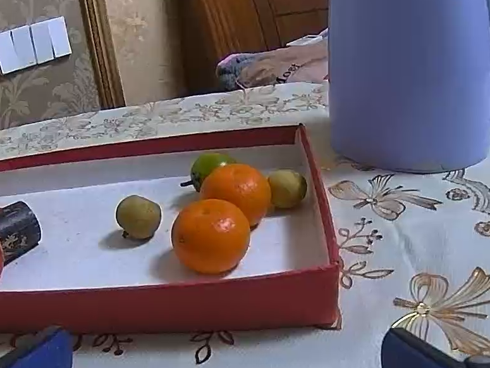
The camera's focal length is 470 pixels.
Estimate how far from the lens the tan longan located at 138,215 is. about 0.296 m
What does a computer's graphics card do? It produces the images that are shown on the screen.
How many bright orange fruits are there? Two
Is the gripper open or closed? Open
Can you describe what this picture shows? A shallow box with red sides holds several round fruits and a dark cylindrical object on a patterned tablecloth, with a large pale blue container beside it.
